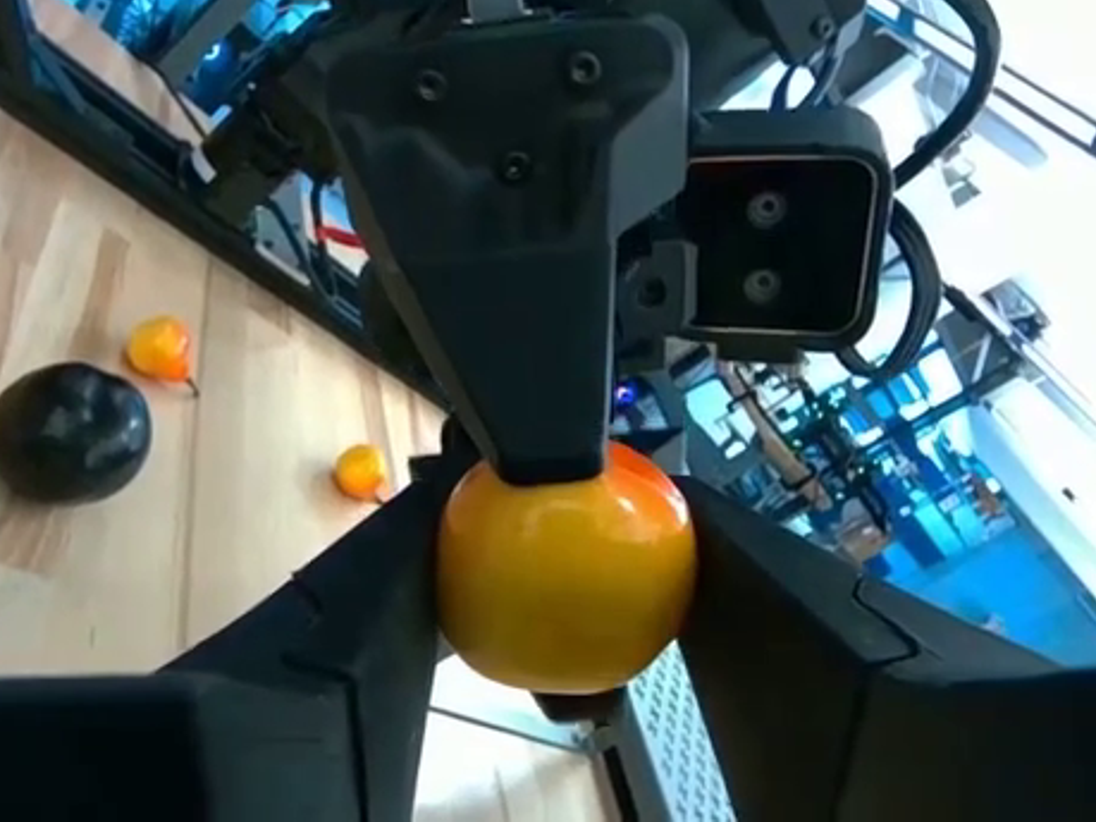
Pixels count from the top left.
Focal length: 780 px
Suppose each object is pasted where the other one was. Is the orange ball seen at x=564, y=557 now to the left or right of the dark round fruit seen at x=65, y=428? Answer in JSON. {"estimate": "left"}
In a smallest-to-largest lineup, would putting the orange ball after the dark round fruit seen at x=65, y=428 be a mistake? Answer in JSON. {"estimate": "yes"}
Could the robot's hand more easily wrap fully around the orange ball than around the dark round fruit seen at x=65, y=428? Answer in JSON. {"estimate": "yes"}
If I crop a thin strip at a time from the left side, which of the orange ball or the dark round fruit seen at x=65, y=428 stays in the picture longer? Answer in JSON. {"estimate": "the orange ball"}
